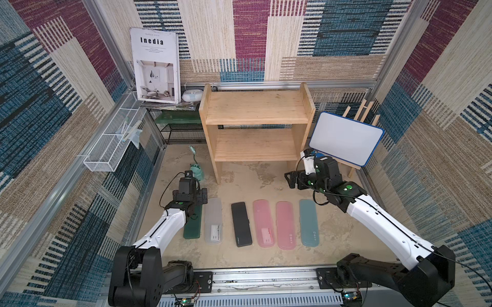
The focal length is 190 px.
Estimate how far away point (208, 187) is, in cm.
102.4
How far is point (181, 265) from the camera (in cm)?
63.7
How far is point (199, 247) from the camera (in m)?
0.849
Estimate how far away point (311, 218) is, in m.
0.909
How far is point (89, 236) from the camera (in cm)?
69.5
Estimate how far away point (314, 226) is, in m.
0.890
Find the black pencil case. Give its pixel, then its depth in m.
(241, 222), 0.885 m
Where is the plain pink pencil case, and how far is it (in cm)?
(286, 230), 87.6 cm
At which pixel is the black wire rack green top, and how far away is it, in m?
(177, 127), 1.171 m
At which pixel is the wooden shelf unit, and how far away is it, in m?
(238, 125), 1.185 m
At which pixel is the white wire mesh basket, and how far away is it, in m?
(105, 156), 0.712 m
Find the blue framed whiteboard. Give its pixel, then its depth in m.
(331, 129), 0.969 m
